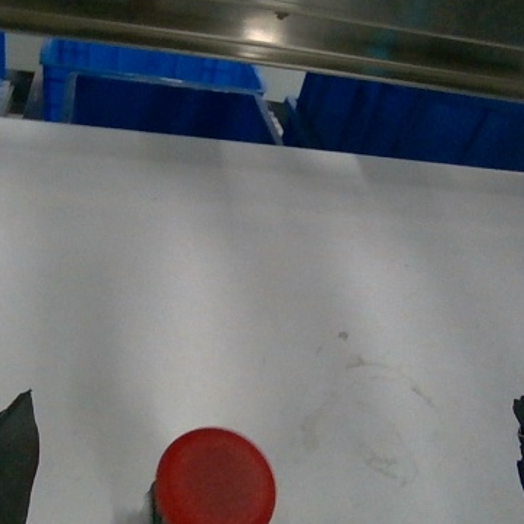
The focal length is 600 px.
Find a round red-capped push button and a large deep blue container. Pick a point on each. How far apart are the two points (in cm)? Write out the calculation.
Round red-capped push button: pixel (216, 485), depth ≈ 18.1 cm
Large deep blue container: pixel (358, 117), depth ≈ 78.6 cm
Offset across the image ≈ 35.1 cm
Depth offset = 78.6 - 18.1 = 60.5 cm
Straight-line distance = √(offset across the image² + depth offset²) = √(35.1² + 60.5²) = 69.9 cm
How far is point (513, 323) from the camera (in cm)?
36.9
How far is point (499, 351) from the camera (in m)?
0.351
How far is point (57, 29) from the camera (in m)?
0.328
